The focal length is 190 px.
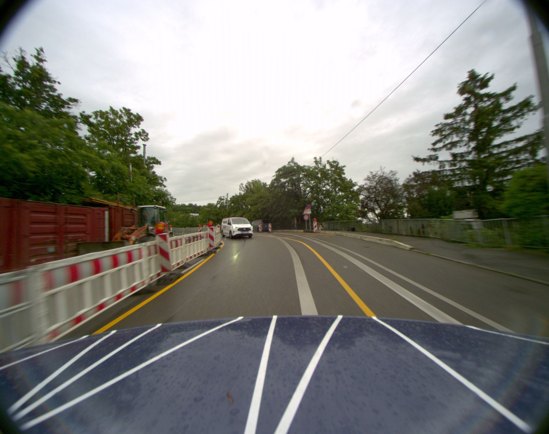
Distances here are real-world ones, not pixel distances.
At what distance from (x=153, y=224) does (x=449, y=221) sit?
15916mm

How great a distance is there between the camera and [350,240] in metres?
12.6

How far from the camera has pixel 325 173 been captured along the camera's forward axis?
25693mm

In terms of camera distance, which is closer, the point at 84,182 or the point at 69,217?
the point at 69,217

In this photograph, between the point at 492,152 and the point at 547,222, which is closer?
the point at 547,222

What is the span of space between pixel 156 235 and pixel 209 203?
120 ft

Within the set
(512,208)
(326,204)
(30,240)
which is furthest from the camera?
(326,204)

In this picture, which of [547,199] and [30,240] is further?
[30,240]

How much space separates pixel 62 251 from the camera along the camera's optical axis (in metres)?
7.40

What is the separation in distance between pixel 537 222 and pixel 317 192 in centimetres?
2040

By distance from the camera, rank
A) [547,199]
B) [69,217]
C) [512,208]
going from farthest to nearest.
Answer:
1. [69,217]
2. [512,208]
3. [547,199]

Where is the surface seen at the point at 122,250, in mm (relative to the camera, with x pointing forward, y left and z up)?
(8158, 6483, -1323)

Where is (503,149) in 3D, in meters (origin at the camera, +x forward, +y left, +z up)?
(14.35, -16.99, 5.15)

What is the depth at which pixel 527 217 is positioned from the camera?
584 cm

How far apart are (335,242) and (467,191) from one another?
11.9 meters

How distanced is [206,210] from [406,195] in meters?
40.1

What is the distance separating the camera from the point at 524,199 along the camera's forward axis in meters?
5.82

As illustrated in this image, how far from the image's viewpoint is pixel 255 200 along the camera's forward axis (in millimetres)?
36807

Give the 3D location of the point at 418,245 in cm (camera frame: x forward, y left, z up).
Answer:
(860, -639, -116)

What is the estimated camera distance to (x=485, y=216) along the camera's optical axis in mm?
14550

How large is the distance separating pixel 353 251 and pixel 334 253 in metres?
1.00

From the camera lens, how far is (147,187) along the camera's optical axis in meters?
15.6

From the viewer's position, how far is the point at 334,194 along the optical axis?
27299 mm
